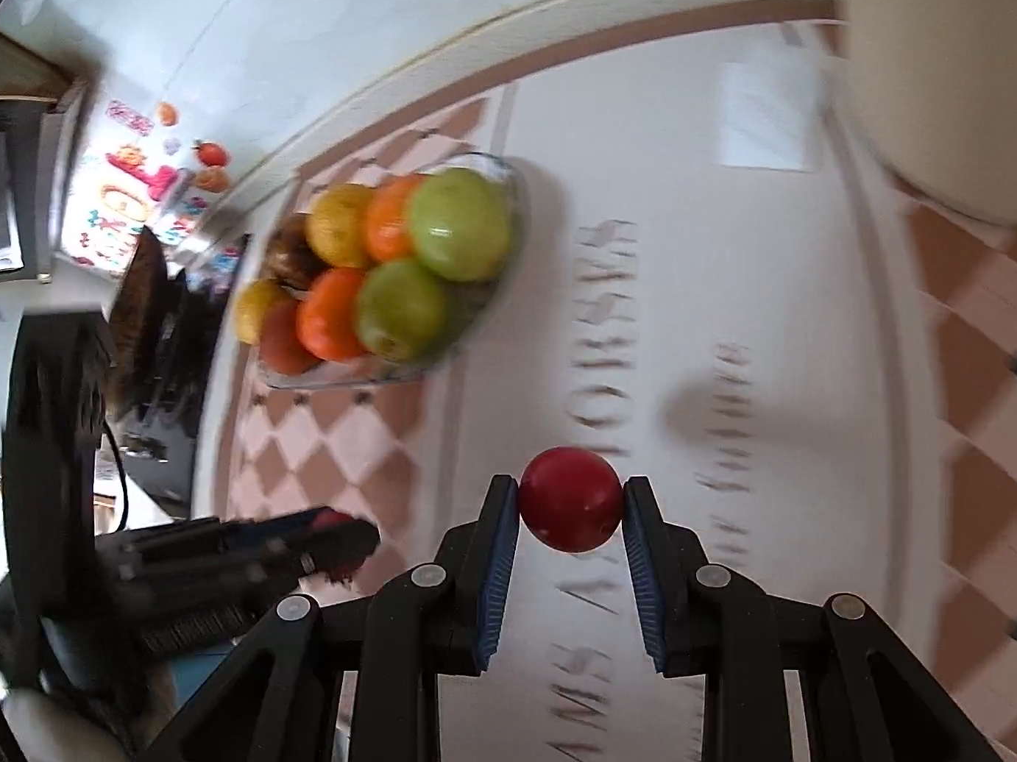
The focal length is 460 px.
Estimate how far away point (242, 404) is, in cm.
37.5
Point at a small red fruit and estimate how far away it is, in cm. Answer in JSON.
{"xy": [569, 492], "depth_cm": 11.2}
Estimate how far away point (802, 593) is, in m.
0.156
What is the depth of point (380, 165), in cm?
37.4
